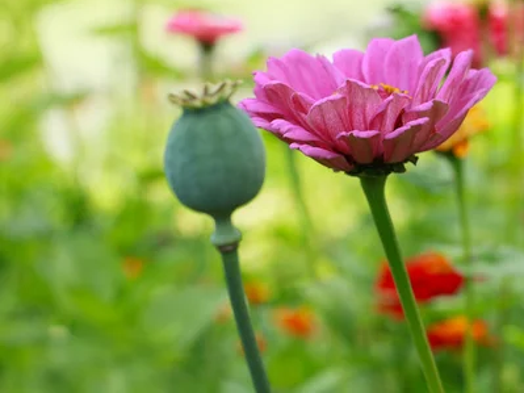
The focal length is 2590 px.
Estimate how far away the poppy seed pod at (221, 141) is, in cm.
81.6
